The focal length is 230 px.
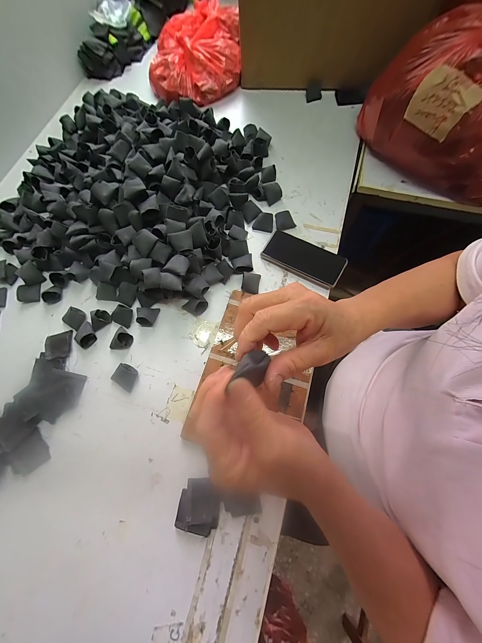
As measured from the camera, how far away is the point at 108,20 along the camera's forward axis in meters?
0.69

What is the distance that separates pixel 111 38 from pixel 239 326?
42.18 inches

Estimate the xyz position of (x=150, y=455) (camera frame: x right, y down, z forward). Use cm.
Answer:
(-14.8, 21.8, 37.7)

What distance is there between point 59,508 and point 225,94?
1029mm

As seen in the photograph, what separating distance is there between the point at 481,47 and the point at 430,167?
15.9 centimetres

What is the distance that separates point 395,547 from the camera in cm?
20.3

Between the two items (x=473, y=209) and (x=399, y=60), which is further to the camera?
(x=473, y=209)

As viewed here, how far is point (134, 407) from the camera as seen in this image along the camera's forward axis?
0.40 meters

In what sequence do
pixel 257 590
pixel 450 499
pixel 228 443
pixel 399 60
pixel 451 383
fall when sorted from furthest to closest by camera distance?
pixel 399 60, pixel 257 590, pixel 451 383, pixel 450 499, pixel 228 443

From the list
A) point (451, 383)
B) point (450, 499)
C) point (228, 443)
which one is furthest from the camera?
point (451, 383)

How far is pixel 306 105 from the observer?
63.1cm

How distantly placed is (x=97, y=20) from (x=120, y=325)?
95.7cm

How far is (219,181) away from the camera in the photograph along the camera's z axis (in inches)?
20.91

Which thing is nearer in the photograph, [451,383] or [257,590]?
[451,383]

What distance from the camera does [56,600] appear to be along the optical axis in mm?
324

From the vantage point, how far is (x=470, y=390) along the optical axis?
19.5cm

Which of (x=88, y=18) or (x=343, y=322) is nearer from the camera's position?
(x=343, y=322)

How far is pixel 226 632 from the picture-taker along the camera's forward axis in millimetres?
303

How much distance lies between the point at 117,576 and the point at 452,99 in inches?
35.76

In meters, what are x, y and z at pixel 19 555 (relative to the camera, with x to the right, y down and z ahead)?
(-0.331, 0.349, 0.344)

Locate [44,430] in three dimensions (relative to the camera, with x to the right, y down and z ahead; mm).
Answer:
(-337, 187, 395)

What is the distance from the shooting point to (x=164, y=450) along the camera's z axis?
377mm

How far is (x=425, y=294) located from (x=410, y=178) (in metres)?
0.42
